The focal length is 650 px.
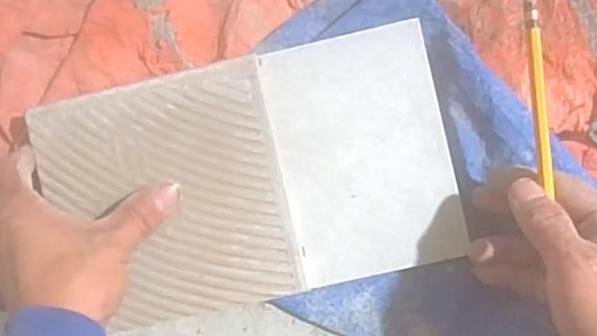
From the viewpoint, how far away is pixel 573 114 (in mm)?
400

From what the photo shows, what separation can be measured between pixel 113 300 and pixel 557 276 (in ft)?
0.75

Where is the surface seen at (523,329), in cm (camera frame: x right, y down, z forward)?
(13.4, 9.6, 38.8)

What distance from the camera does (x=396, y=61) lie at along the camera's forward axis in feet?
1.30

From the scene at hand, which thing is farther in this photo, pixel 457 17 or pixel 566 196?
pixel 457 17

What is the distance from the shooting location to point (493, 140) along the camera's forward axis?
396 millimetres

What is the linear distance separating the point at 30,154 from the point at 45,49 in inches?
2.91

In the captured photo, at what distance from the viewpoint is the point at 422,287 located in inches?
15.90

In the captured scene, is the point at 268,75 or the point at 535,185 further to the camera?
the point at 268,75

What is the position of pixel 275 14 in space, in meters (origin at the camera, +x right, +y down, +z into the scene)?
(-0.015, -0.097, 0.412)

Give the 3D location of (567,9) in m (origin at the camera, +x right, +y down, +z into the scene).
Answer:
(0.166, -0.098, 0.403)

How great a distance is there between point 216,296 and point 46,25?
20.6 cm

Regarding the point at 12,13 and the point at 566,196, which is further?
the point at 12,13

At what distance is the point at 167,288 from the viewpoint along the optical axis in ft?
1.30

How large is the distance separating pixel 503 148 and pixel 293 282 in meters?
0.15

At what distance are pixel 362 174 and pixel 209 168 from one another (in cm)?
9.3

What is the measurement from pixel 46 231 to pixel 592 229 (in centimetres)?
28.7

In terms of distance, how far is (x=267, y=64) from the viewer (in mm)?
397

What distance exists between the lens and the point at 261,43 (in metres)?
0.41

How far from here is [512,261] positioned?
381 mm

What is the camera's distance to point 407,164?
396mm
